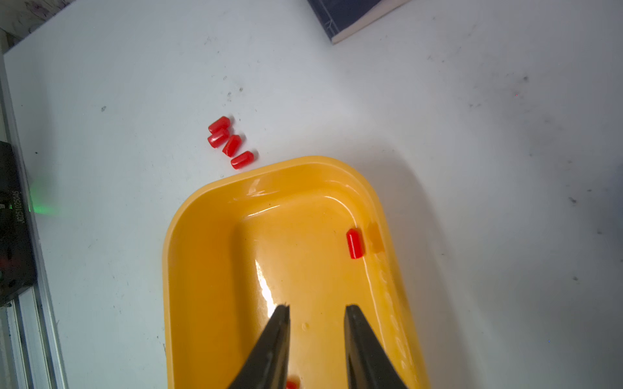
**Is the yellow tray at x=256, y=247 less than 300 mm away from the gripper tips or not? (yes/no)**
yes

